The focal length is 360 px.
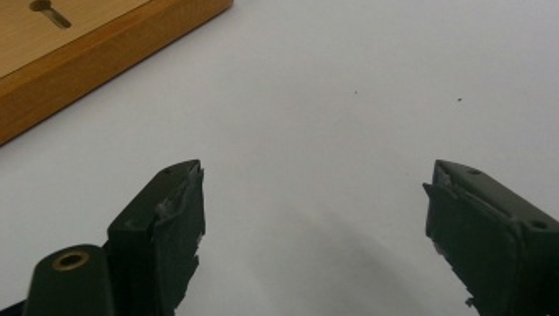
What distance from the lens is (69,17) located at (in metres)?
0.163

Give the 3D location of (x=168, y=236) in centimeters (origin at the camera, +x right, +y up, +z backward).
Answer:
(-2.2, -1.6, -7.1)

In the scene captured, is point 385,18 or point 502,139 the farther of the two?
point 385,18

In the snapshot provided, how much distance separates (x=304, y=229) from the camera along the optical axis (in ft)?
0.432

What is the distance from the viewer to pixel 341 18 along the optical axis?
0.201m

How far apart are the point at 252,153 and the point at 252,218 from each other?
0.029 metres

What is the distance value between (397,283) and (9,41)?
18.3cm

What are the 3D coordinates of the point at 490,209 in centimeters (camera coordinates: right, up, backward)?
(4.3, -1.1, -7.2)

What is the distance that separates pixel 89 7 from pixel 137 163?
8.1 centimetres

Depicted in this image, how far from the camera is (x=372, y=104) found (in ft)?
0.545

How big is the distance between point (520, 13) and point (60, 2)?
24.8 centimetres

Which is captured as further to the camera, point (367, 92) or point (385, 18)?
point (385, 18)

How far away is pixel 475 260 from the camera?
7.5cm

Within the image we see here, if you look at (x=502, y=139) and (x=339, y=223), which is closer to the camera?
(x=339, y=223)

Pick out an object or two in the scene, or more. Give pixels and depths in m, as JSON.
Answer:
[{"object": "board", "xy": [61, 58], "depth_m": 0.150}]

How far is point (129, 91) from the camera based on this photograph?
16.8cm

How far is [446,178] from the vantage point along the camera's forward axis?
0.087m

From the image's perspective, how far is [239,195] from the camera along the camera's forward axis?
0.139 meters
